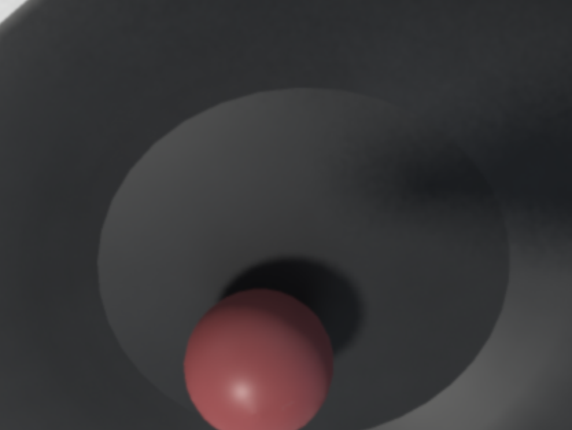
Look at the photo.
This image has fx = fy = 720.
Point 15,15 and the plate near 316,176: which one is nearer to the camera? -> Closer: point 15,15
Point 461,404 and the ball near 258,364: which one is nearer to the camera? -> Closer: the ball near 258,364
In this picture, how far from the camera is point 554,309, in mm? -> Somewhere near 220 mm.
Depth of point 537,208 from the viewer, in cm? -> Roughly 20.6 cm.
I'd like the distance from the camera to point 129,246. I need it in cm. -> Somewhere near 21.6 cm.
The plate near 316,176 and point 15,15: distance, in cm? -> About 8.7 cm.
